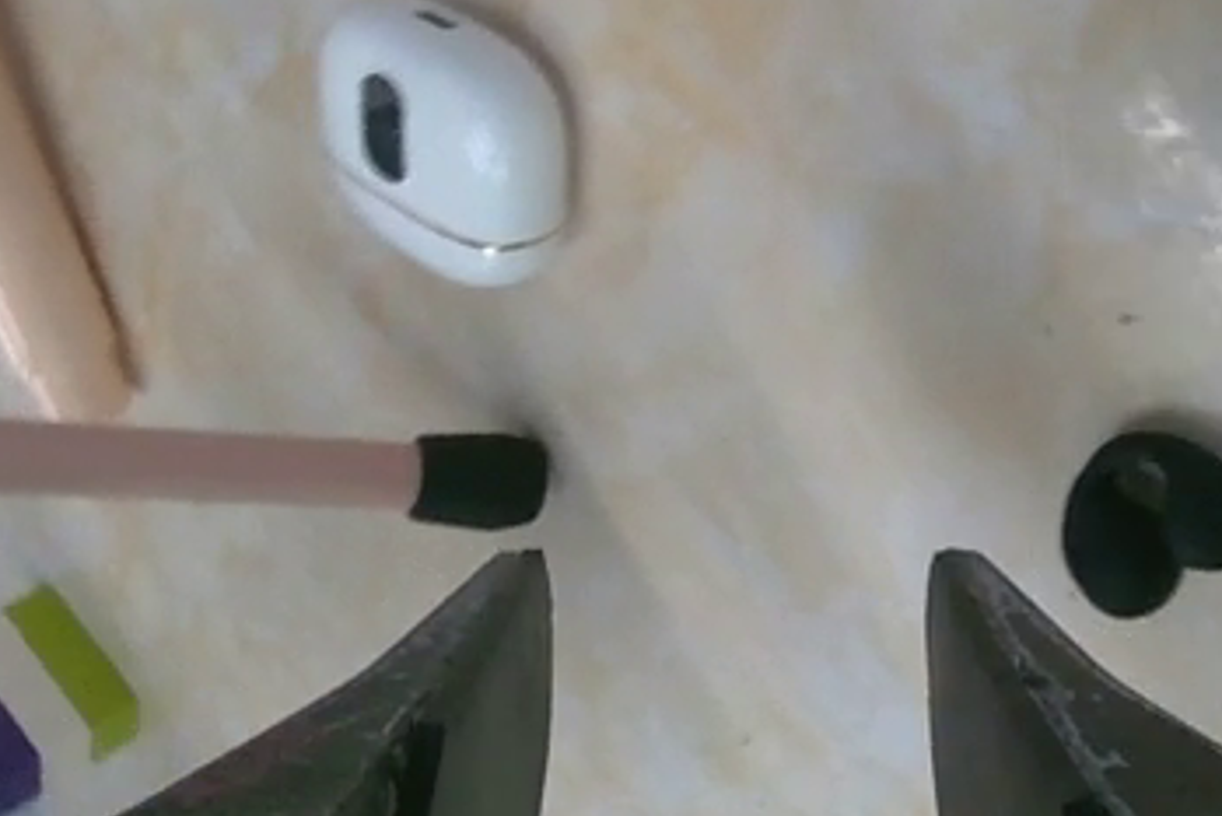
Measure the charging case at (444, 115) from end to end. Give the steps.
Real size: about 4.5 cm
Edges: (444, 8), (444, 274)
Apparent size = 274 - 8 = 266 px
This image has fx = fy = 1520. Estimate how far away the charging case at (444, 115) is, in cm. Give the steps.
Depth = focal length * real size / apparent size = 1520 * 4.5 / 266 = 25.7 cm
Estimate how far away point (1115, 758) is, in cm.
9.2
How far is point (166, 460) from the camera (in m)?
0.271
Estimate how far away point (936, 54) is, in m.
0.202
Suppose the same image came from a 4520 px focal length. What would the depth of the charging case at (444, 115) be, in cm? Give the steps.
Depth = focal length * real size / apparent size = 4520 * 4.5 / 266 = 76.5 cm
